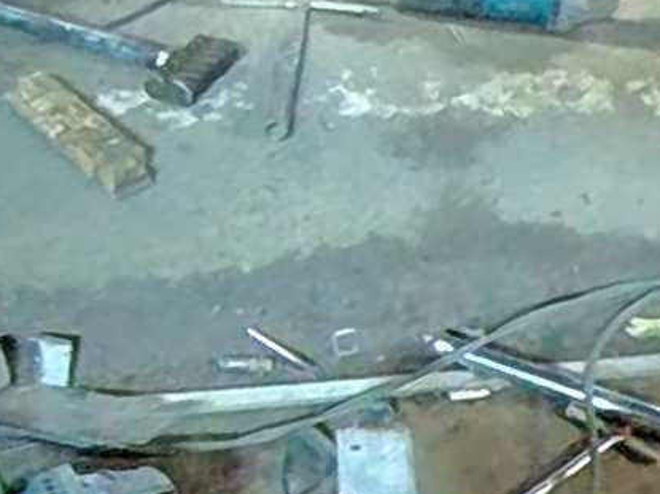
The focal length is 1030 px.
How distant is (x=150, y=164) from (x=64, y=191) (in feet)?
0.253

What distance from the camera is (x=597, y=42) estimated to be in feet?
3.540

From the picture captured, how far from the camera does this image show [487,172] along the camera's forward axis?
91.2 cm

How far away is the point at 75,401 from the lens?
0.766 metres

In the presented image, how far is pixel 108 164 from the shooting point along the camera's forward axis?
902mm

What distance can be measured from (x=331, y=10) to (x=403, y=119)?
229 millimetres

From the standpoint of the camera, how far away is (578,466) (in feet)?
2.360

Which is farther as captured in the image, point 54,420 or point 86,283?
point 86,283

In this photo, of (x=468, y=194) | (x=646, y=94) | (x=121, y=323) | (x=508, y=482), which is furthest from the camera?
(x=646, y=94)

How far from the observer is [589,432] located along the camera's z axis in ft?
2.434

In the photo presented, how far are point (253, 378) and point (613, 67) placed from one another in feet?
1.683

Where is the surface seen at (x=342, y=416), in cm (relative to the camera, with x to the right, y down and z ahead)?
(1.0, 12.5, 76.3)

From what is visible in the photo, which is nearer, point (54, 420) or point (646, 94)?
point (54, 420)

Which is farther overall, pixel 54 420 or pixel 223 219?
pixel 223 219

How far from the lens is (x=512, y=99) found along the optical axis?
0.995 metres

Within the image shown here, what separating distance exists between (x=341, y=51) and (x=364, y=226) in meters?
0.275

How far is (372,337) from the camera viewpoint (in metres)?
0.818

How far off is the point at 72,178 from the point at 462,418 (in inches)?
15.81

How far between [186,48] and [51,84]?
0.434ft

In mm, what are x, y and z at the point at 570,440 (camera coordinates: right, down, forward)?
(175, 141, 744)

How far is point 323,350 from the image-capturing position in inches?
31.98

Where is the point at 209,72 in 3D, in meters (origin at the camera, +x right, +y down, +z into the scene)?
(-0.119, -0.173, 1.018)

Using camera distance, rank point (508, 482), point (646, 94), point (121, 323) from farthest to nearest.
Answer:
1. point (646, 94)
2. point (121, 323)
3. point (508, 482)
